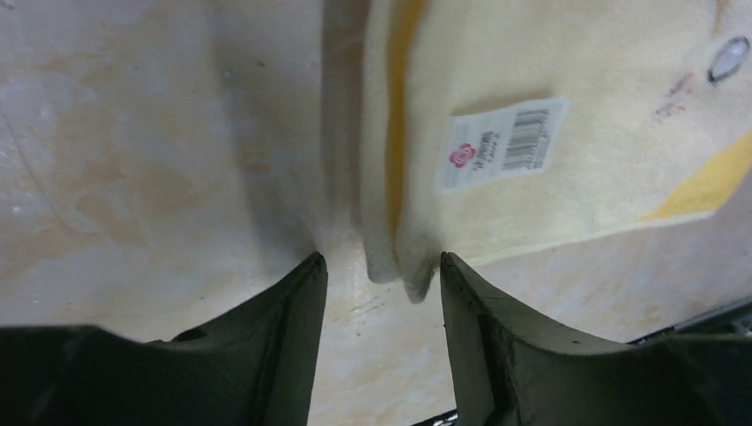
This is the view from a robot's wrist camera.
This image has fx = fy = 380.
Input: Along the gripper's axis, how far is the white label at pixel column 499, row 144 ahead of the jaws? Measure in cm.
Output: 2.7
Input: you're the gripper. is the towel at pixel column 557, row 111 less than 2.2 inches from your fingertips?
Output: No
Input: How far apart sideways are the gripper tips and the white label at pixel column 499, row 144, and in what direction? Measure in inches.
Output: 1.7 to the right
